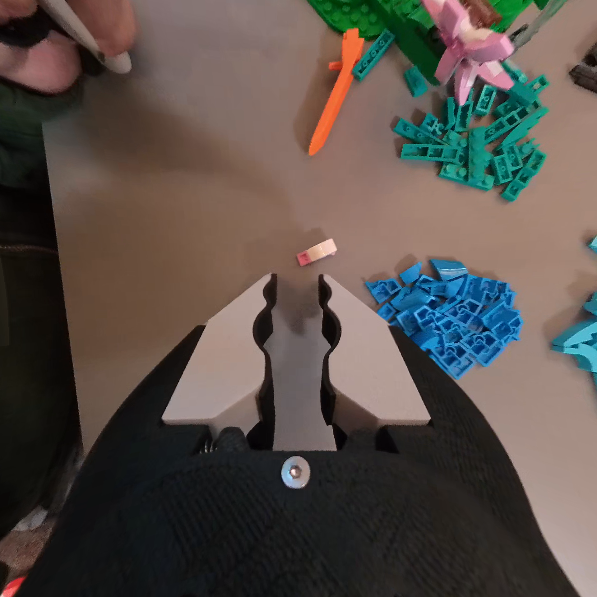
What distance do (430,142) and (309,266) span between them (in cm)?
10.7

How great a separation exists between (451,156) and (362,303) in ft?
0.391

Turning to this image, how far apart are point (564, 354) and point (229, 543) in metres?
0.207

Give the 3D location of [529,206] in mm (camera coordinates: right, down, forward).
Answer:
(143, -57, 155)

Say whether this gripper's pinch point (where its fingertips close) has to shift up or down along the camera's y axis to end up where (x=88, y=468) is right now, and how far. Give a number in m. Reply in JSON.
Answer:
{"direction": "down", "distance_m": 0.051}

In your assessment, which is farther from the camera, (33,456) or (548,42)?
(33,456)

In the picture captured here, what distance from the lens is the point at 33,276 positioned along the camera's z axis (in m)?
0.184

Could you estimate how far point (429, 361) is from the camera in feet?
0.261

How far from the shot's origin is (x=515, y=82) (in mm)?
147

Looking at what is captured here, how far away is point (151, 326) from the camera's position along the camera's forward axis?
0.165 metres

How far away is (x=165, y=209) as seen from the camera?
0.165 m

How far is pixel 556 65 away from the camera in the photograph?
0.506 ft

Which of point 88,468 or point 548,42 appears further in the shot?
point 548,42

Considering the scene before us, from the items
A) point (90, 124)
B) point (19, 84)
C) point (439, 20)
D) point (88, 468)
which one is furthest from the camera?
point (90, 124)

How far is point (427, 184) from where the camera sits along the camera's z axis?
15.8cm

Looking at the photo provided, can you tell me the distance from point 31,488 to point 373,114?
36.7 centimetres

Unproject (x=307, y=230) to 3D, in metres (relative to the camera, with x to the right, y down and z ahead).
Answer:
(0.006, -0.043, 0.161)

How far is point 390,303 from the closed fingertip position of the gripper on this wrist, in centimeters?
6.0

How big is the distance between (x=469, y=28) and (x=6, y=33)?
7.19 inches

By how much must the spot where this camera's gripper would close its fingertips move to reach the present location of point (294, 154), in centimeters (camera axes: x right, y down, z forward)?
(-0.2, -7.9, 0.8)

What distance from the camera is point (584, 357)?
146 mm

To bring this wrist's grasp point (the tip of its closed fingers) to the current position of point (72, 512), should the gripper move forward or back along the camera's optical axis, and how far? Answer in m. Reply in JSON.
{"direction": "back", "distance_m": 0.105}

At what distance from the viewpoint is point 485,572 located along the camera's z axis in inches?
1.52

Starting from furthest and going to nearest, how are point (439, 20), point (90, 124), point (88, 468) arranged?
point (90, 124) > point (439, 20) > point (88, 468)

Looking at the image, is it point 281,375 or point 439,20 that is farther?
point 281,375

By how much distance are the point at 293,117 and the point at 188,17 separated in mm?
97

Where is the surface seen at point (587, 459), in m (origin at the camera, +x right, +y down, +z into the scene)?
(0.175, 0.098, 0.152)
